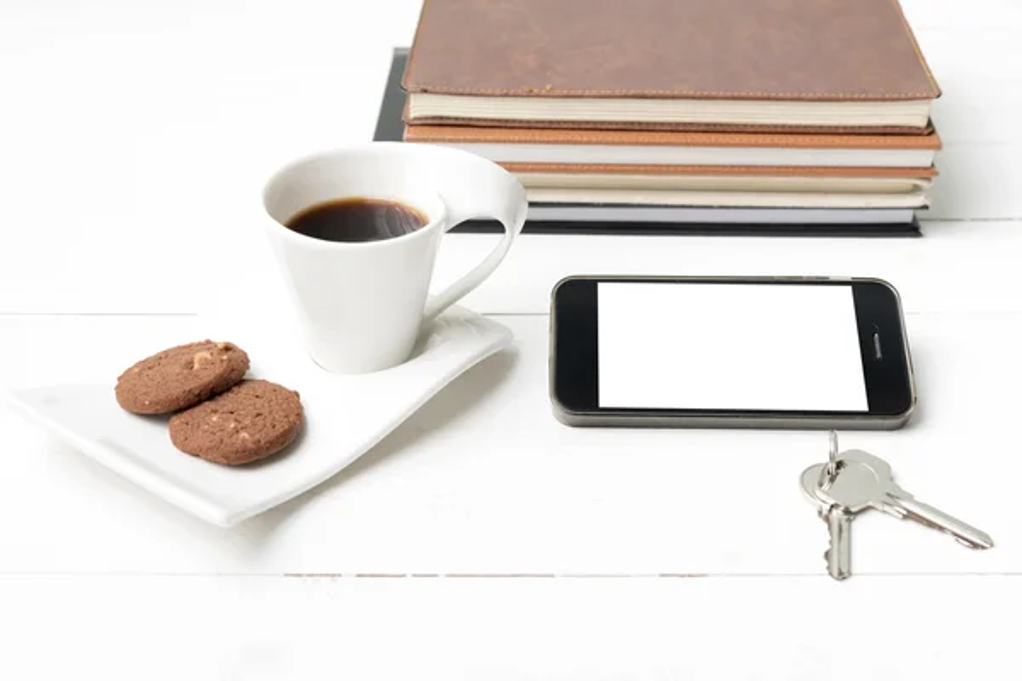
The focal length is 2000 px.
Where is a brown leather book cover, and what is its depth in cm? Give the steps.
Pixel: (675, 140)
Edge pixels: (404, 135), (941, 140)
Size in pixels = √((941 - 404)² + (140 - 135)²) = 537 px
Physical size ≈ 21.2 cm
Distance = focal length × physical size / size in pixels = 2000 × 21.2 / 537 = 79.0 cm
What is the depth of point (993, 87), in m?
0.931
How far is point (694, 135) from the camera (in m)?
0.787
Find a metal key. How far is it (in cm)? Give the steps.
Pixel: (883, 496)
Edge pixels: (808, 469), (992, 540)
Size in pixels = √((992 - 808)² + (540 - 469)²) = 197 px
Physical size ≈ 6.7 cm
Distance = focal length × physical size / size in pixels = 2000 × 6.7 / 197 = 68.0 cm
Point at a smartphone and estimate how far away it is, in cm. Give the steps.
Pixel: (728, 354)
Edge pixels: (551, 348), (908, 358)
Size in pixels = √((908 - 551)² + (358 - 348)²) = 357 px
Physical size ≈ 12.6 cm
Distance = focal length × physical size / size in pixels = 2000 × 12.6 / 357 = 70.6 cm
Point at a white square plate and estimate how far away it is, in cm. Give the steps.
Pixel: (278, 363)
Edge pixels: (53, 434), (510, 343)
Size in pixels = √((510 - 53)² + (434 - 343)²) = 466 px
Physical size ≈ 15.9 cm
Distance = focal length × physical size / size in pixels = 2000 × 15.9 / 466 = 68.2 cm
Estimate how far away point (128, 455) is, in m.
0.662
